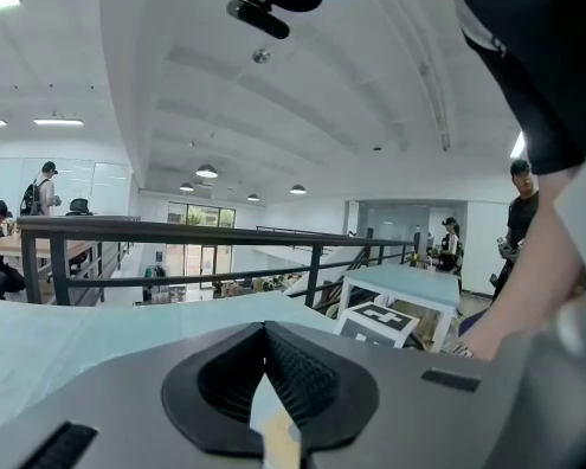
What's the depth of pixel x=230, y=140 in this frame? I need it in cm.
It's about 441.4 cm away.
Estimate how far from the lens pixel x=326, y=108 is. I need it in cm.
Estimated at 339.9 cm.
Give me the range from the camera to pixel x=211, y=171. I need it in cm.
Close to 361.6 cm.
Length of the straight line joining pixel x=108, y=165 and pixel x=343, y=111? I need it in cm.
Around 562.6 cm, point to point.
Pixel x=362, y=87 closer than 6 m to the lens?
Yep.
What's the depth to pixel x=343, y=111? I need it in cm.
Maybe 345.2 cm.
